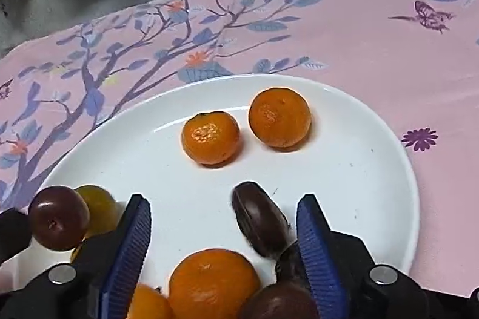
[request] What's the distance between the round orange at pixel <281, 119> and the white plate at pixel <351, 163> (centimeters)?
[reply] Looks like 5.6 centimeters.
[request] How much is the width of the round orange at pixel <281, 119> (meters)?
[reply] My estimate is 0.044 meters.
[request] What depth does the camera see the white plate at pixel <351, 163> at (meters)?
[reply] The white plate at pixel <351, 163> sits about 0.233 meters away.
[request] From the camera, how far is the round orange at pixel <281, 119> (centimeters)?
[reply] Somewhere near 25.2 centimeters.
